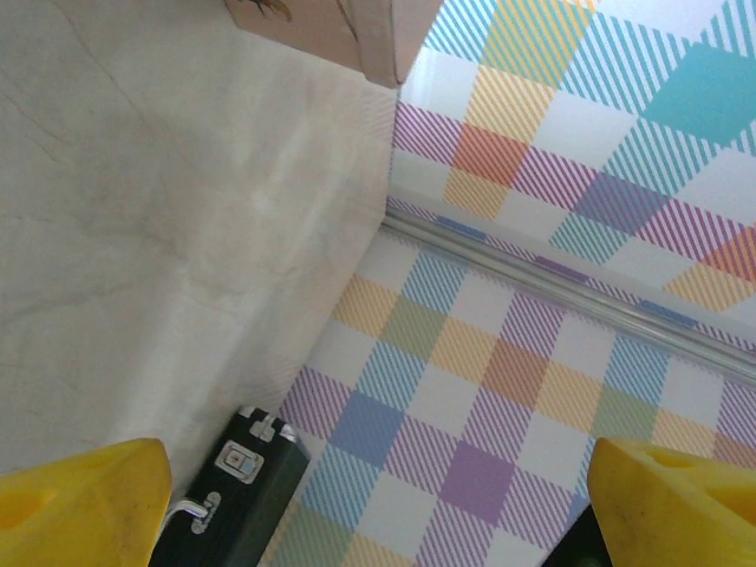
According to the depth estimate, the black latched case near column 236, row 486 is 423 mm from the camera.
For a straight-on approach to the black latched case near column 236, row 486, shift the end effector 123 mm to the left and 279 mm down.
